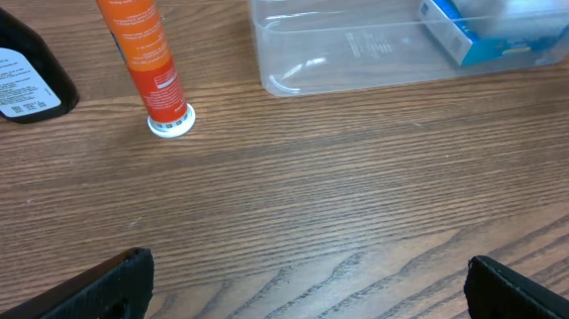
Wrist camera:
> Quick one: lateral offset from the jaws to the white cap at (173, 129)? Use a full sentence.
The left/right displacement of the white cap at (173, 129) relative to the tool tip is 98 millimeters to the left.
> Figure out the distance from the fingertips to the container at (360, 28). Tell me briefly.
The container at (360, 28) lies roughly 179 millimeters from the fingertips.
> How far ahead of the fingertips, along the approach axis, is the white cap at (173, 129)? Use a full sentence.
Counting only the direction the gripper points, the white cap at (173, 129) is ahead of the jaw tips by 150 millimeters.
> Checking alignment with the small dark bottle at (29, 89): does the arm go left or right? Use a full sentence.
The lateral correction needed for the small dark bottle at (29, 89) is to the left.
> What is the depth gap between the gripper fingertips and the small dark bottle at (29, 89), along the approach direction only? Use a full sentence.
The axial distance from the jaws to the small dark bottle at (29, 89) is 148 millimeters.
